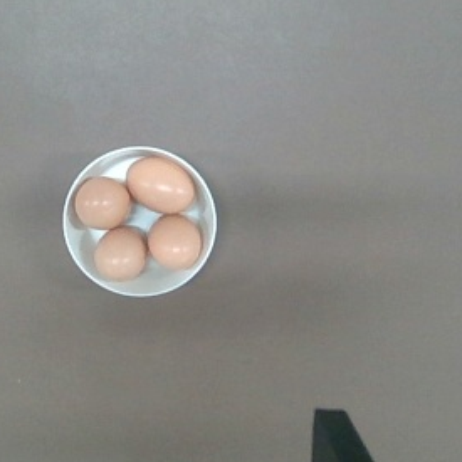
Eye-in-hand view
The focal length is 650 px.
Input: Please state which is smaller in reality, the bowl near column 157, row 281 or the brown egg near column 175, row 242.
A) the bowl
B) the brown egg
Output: B
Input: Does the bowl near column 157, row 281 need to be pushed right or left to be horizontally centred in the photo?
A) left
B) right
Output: B
